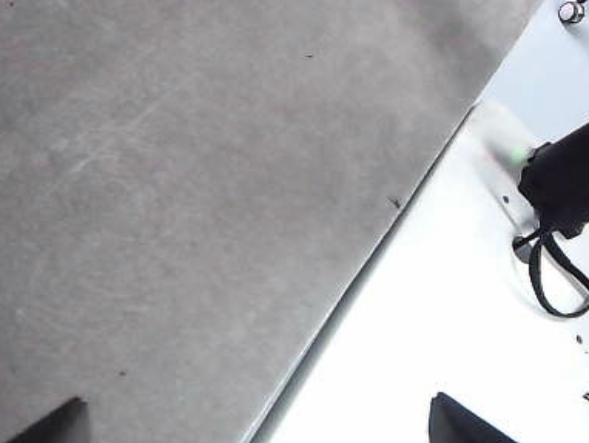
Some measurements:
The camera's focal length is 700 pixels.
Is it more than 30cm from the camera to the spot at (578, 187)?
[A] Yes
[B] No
[A] Yes
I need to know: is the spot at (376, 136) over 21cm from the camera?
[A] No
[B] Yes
[B] Yes
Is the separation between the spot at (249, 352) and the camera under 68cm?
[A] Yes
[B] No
[A] Yes
